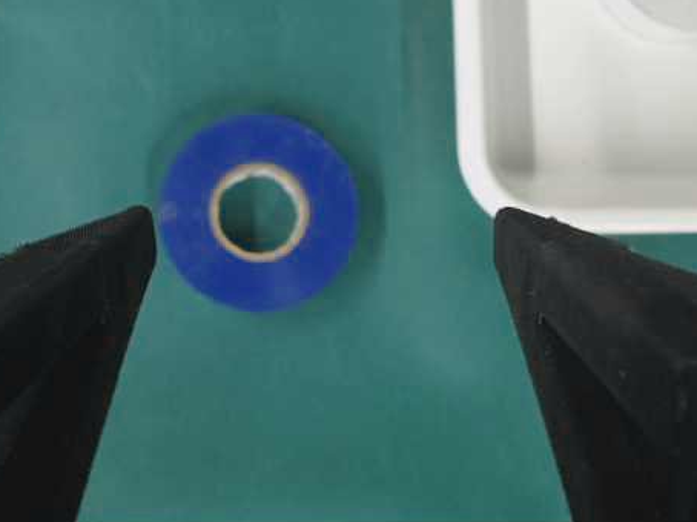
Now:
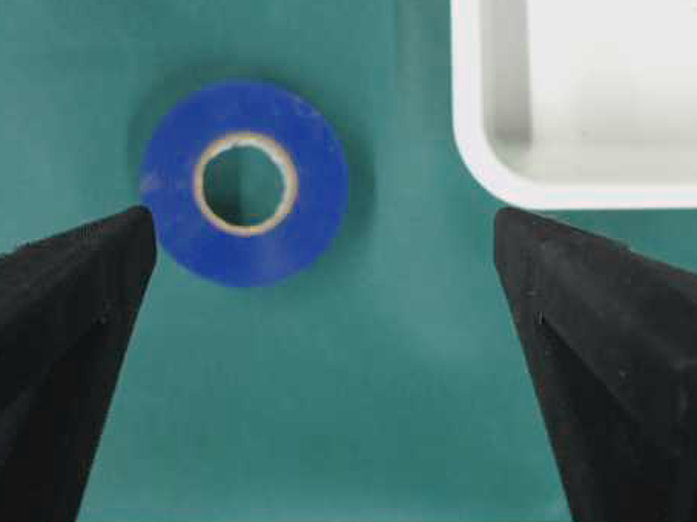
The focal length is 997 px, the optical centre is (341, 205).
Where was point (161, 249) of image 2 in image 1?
[176, 271]
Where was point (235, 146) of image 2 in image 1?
[249, 176]
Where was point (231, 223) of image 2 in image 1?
[244, 250]
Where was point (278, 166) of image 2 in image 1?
[291, 195]
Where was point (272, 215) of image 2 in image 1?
[285, 242]
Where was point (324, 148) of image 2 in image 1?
[334, 177]
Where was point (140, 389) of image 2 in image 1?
[158, 411]
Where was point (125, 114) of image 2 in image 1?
[143, 147]
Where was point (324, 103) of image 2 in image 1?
[334, 135]
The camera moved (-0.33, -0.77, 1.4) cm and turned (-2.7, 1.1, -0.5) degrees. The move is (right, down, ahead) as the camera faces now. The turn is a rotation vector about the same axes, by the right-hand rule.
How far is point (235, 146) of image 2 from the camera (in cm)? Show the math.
Match in image 1: (249, 176)
Lens distortion: small
Without the rotation = (249, 176) rotated by (2.7, -1.1, 0.5) degrees = (230, 128)
Parallax in y = 128 - 146 = -18 px
Pixels from centre = 128 - 205 = -77 px
Depth = (focal length × move down - pixels from centre × move ahead) / parallax = (997 × (-0.77) - (-77) × 1.4) / (-18) = (-767.69 - (-107.8)) / (-18) = -659.89 / (-18) = 36.7 cm
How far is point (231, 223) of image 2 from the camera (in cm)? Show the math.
Match in image 1: (244, 250)
Lens distortion: small
Without the rotation = (244, 250) rotated by (2.7, -1.1, 0.5) degrees = (225, 202)
Parallax in y = 202 - 223 = -21 px
Pixels from centre = 202 - 205 = -3 px
Depth = (focal length × move down - pixels from centre × move ahead) / parallax = (997 × (-0.77) - (-3) × 1.4) / (-21) = (-767.69 - (-4.2)) / (-21) = -763.49 / (-21) = 36.4 cm
